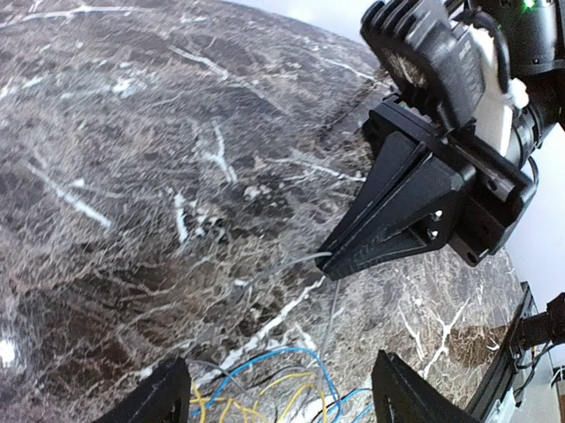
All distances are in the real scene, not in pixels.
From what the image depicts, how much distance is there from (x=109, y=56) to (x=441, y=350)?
494mm

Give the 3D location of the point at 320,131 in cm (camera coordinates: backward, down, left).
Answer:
(-36.0, -9.9, -5.6)

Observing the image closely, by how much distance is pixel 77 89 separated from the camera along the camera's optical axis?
0.218m

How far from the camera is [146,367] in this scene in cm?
16.0

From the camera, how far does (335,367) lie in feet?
0.736

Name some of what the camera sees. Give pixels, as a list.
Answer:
- grey cable [292, 263]

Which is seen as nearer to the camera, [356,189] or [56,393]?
[56,393]

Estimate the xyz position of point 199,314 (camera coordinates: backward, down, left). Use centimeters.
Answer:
(-19.4, 6.9, 5.2)

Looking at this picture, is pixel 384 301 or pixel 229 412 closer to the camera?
pixel 229 412

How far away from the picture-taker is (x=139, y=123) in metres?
0.237

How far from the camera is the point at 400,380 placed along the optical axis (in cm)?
7.0

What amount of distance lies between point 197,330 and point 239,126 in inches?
7.77

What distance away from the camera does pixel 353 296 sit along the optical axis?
26.8 centimetres

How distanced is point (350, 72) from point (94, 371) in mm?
559

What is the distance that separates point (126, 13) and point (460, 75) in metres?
0.384

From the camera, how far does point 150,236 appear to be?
0.201 m

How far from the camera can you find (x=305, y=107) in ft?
1.212
